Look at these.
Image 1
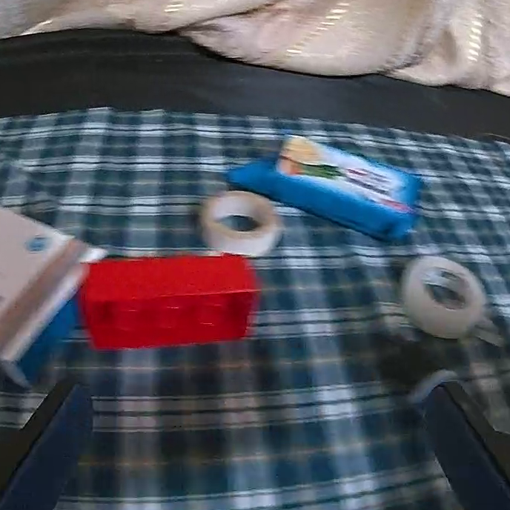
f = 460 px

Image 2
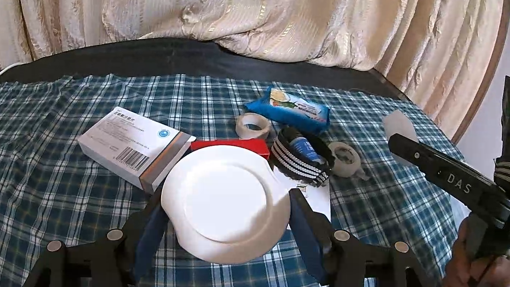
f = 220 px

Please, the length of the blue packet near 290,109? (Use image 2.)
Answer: 94 mm
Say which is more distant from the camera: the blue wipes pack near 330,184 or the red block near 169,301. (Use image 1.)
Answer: The blue wipes pack
